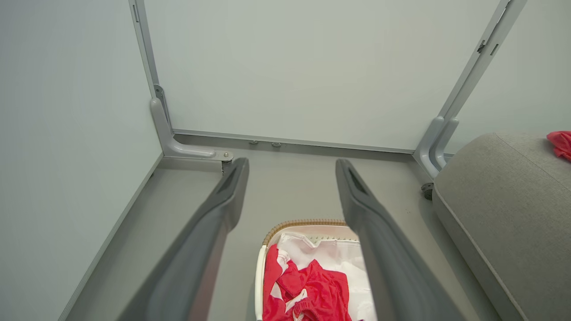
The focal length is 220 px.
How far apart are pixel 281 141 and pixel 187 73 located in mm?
399

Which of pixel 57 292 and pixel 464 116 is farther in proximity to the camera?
pixel 464 116

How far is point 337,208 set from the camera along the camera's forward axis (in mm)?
713

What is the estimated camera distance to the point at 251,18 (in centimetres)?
59.6

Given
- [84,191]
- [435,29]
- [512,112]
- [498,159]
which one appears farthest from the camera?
[512,112]

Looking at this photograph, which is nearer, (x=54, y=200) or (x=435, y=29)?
(x=54, y=200)

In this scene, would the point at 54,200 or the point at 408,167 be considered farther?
the point at 408,167

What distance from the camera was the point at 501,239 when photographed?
452mm

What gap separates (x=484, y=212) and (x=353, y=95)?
19.58 inches

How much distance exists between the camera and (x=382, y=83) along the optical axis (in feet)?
2.356

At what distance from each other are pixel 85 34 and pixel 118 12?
0.404 feet

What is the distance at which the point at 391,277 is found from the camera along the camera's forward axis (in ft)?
0.204

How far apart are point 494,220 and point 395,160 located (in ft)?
1.689

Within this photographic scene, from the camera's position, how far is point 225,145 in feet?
2.945

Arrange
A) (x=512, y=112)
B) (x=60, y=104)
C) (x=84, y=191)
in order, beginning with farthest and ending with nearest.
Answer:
(x=512, y=112), (x=84, y=191), (x=60, y=104)

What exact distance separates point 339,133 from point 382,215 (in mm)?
787

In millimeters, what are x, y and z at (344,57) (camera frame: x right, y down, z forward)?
(180, -343, 667)

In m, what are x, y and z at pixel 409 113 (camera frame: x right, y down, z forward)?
(0.452, -0.201, 0.788)

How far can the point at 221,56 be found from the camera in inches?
25.89

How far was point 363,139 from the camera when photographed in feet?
2.805

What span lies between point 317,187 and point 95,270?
0.662 meters

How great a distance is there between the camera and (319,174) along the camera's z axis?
2.735 ft

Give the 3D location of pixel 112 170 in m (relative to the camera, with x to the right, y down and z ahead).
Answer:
(-0.382, 0.006, 0.461)
